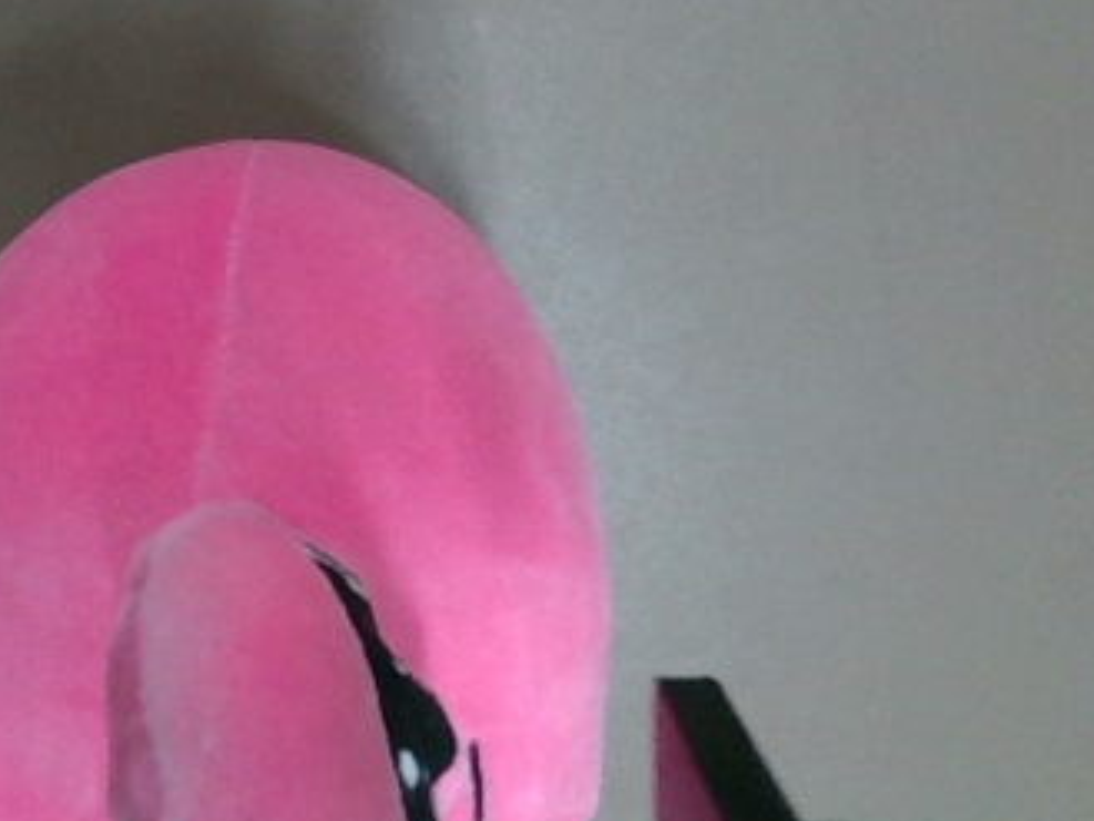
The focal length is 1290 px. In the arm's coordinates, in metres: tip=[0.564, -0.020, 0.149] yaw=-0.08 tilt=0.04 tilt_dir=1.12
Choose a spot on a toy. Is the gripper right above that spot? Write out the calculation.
Toy: pixel (194, 470)
Going straight down, the gripper lands at: (282, 706)
Offset right in the image ≈ -0.013 m
Offset up in the image ≈ 0.025 m
Image right, in the arm's axes = (cos(yaw), sin(yaw)) = (cos(-0.08), sin(-0.08)) = (0.997, -0.080)
Image up, in the arm's axes = (-sin(yaw), cos(yaw)) = (0.080, 0.997)
Move = offset right × image right + offset up × image up = -0.013 × (0.997, -0.080) + 0.025 × (0.080, 0.997) = (-0.011, 0.026) m
Goal = tip + move = (0.564, -0.020) + (-0.011, 0.026) = (0.553, 0.006) m
Length of the move = √((-0.011)² + 0.026²) = 0.028 m
Lined up (within 0.02 m)? 0.028 ≥ 0.02, so no
